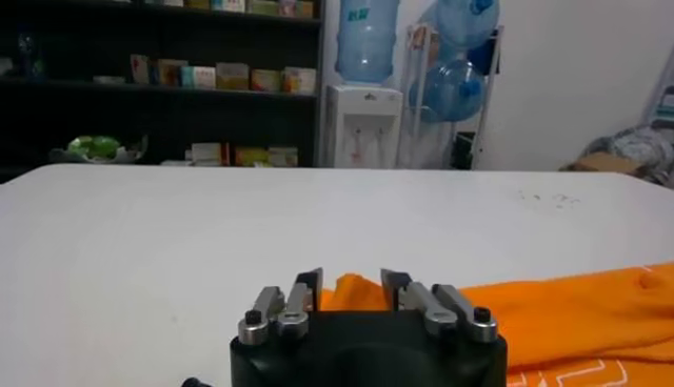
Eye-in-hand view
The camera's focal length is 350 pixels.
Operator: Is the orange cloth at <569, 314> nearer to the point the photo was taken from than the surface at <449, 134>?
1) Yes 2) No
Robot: 1)
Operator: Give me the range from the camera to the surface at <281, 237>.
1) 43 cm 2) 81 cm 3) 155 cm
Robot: 1)
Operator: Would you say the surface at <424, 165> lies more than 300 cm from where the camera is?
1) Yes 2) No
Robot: 2)
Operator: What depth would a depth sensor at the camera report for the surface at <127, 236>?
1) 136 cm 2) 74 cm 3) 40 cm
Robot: 3)
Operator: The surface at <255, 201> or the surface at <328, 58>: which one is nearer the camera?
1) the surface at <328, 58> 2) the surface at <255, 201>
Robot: 2)
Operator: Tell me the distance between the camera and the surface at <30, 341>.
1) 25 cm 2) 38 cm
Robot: 1)
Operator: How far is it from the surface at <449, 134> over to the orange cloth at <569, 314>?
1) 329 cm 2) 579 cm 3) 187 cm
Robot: 3)
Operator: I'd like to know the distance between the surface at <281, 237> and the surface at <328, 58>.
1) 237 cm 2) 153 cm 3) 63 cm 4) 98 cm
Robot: 2)
